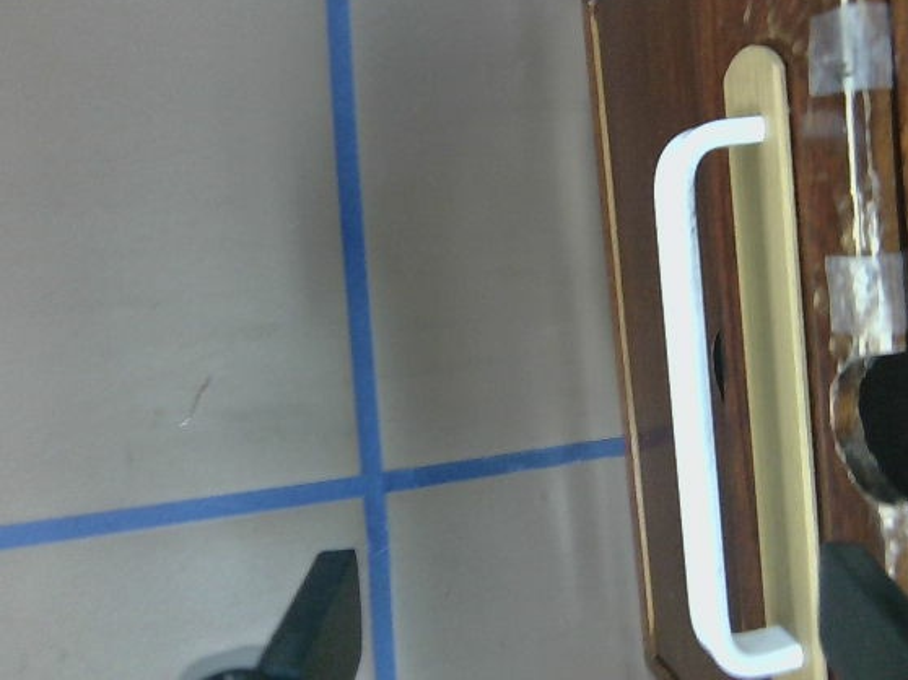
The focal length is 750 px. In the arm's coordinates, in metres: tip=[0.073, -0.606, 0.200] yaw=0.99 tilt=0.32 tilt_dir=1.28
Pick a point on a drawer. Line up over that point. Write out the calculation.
Drawer: pixel (627, 225)
Where the gripper would land: (424, 406)
Gap right in the image ≈ 0.092 m
Gap up in the image ≈ 0.083 m
Image right, in the arm's axes = (cos(yaw), sin(yaw)) = (cos(0.99), sin(0.99)) = (0.549, 0.836)
Image up, in the arm's axes = (-sin(yaw), cos(yaw)) = (-0.836, 0.549)
Move = gap right × image right + gap up × image up = 0.092 × (0.549, 0.836) + 0.083 × (-0.836, 0.549) = (-0.019, 0.122) m
Target = tip + move = (0.073, -0.606) + (-0.019, 0.122) = (0.054, -0.484) m
Length of the move = √((-0.019)² + 0.122²) = 0.123 m
Lined up already (within 0.02 m)? 0.123 ≥ 0.02, so no
